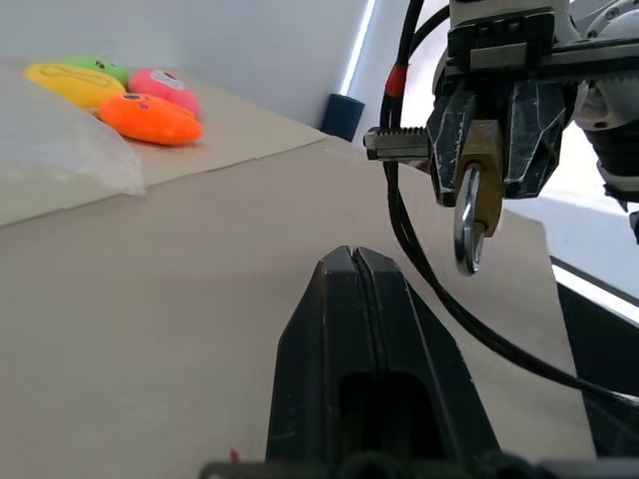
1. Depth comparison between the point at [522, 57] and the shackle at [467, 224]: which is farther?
the point at [522, 57]
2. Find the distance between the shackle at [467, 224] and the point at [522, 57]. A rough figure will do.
8 cm
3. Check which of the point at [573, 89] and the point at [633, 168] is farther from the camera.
the point at [633, 168]
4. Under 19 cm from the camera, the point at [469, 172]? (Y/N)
Y
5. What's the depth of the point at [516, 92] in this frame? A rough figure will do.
13 cm
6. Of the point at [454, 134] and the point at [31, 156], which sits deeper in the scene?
the point at [31, 156]
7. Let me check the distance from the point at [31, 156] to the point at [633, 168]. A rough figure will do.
42 cm
